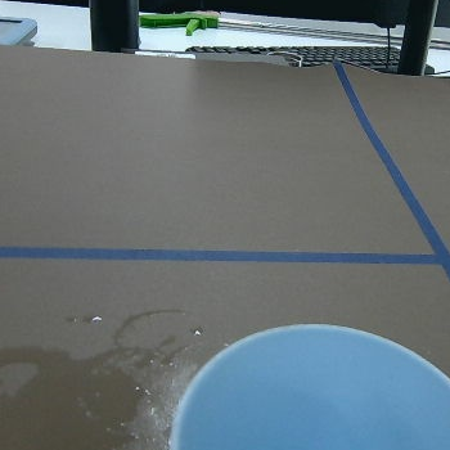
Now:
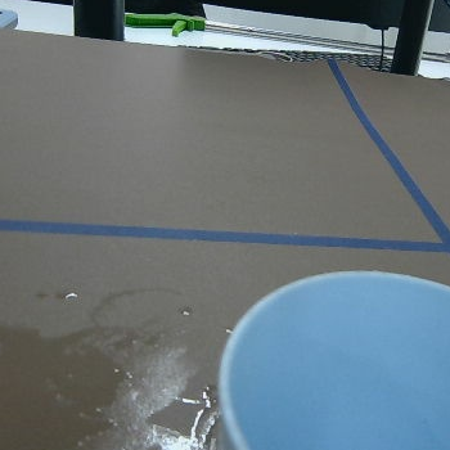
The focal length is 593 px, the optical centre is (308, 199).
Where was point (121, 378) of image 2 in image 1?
[141, 395]
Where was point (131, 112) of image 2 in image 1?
[146, 131]
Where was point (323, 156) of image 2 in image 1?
[326, 168]
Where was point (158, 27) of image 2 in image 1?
[173, 27]
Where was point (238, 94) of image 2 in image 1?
[247, 106]
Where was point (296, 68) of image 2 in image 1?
[304, 74]
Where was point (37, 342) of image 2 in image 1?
[68, 364]
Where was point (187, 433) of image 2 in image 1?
hidden
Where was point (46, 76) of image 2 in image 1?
[67, 96]
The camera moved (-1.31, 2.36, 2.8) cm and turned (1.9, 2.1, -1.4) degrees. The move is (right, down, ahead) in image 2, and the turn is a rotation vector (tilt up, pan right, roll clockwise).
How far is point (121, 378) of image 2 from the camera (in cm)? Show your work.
Same point in image 1: (141, 395)
Lens distortion: small
With the camera's turn undone = (141, 395) rotated by (-1.9, -2.1, 1.4) degrees = (110, 415)
Shift in y = 415 − 378 = 37 px
Pixels from centre = 415 − 199 = 216 px
Depth = (focal length × move down − pixels from centre × move ahead) / shift = (593 × 2.36 − 216 × 2.8) / 37 = (1399.48 − 604.8) / 37 = 794.68 / 37 = 21.5 cm
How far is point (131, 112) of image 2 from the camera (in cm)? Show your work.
Same point in image 1: (146, 131)
Lens distortion: small
With the camera's turn undone = (146, 131) rotated by (-1.9, -2.1, 1.4) degrees = (124, 146)
Shift in y = 146 − 112 = 34 px
Pixels from centre = 146 − 199 = -53 px
Depth = (focal length × move down − pixels from centre × move ahead) / shift = (593 × 2.36 − (-53) × 2.8) / 34 = (1399.48 − (-148.4)) / 34 = 1547.88 / 34 = 45.5 cm
